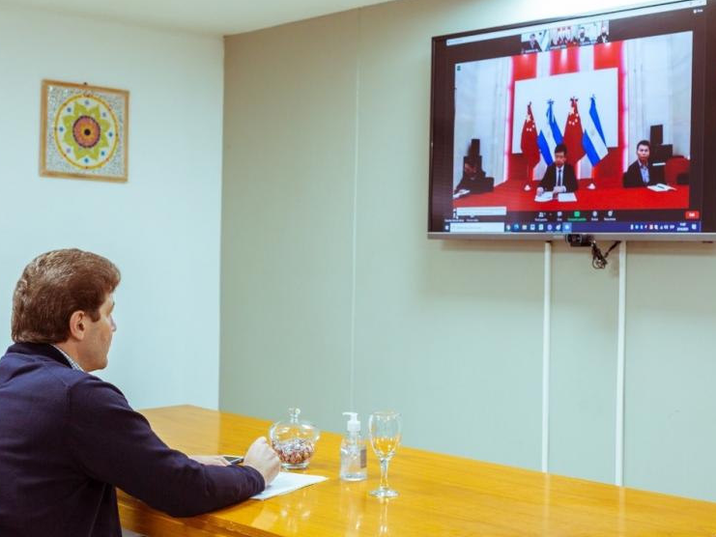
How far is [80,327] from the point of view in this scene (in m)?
2.37

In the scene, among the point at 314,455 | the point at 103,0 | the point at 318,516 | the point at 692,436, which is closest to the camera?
the point at 318,516

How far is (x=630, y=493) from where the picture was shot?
2.52 metres

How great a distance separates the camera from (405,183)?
4.86 meters

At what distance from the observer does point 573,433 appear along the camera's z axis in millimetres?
4262

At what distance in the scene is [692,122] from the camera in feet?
12.4

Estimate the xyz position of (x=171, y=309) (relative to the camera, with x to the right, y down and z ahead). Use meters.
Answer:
(-0.99, 0.22, 5.67)

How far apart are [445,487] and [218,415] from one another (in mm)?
1154

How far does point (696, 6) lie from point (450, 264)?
1.51m

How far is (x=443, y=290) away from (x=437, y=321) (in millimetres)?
143

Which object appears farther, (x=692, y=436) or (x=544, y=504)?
(x=692, y=436)

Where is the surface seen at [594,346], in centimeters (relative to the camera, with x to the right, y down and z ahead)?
(92, 30, 417)

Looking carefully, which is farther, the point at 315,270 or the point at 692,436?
the point at 315,270

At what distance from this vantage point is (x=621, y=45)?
3.99 metres

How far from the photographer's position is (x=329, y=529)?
7.00 feet

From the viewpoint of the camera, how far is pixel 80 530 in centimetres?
225

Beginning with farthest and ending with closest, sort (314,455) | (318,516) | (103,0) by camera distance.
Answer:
(103,0), (314,455), (318,516)

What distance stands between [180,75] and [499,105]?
6.64 feet

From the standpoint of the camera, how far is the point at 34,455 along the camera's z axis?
2.20 m

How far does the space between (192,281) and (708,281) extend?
9.43 feet

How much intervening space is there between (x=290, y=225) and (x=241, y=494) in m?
3.14

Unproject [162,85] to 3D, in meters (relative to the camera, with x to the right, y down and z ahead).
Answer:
(-1.02, -0.96, 5.61)

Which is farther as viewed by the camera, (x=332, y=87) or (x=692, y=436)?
(x=332, y=87)
